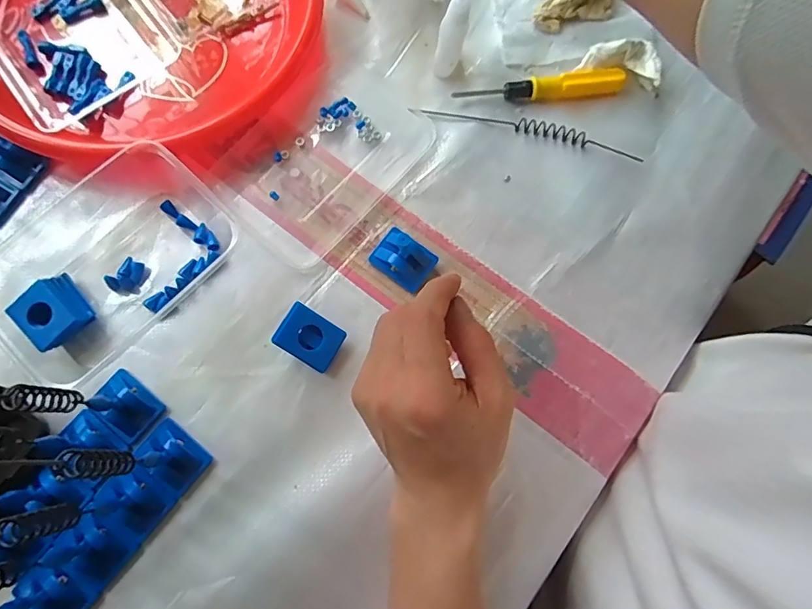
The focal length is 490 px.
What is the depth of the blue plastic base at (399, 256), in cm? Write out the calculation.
Opposite edges: (380, 241), (429, 277)
Real size across the view ≈ 4.6 cm
Apparent size = √((429 - 380)² + (277 - 241)²) = 61 px
Distance = focal length × real size / apparent size = 490 × 4.6 / 61 = 37.0 cm
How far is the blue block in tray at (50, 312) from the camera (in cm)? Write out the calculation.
Opposite edges: (24, 334), (80, 290)
Real size across the view ≈ 5.0 cm
Apparent size = √((80 - 24)² + (334 - 290)²) = 71 px
Distance = focal length × real size / apparent size = 490 × 5.0 / 71 = 34.5 cm
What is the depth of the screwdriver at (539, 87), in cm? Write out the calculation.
Opposite edges: (452, 97), (628, 75)
Real size across the view ≈ 14.6 cm
Apparent size = √((628 - 452)² + (97 - 75)²) = 177 px
Distance = focal length × real size / apparent size = 490 × 14.6 / 177 = 40.4 cm
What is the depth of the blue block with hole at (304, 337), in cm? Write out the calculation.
Opposite edges: (282, 320), (336, 355)
Real size across the view ≈ 4.6 cm
Apparent size = √((336 - 282)² + (355 - 320)²) = 64 px
Distance = focal length × real size / apparent size = 490 × 4.6 / 64 = 35.2 cm
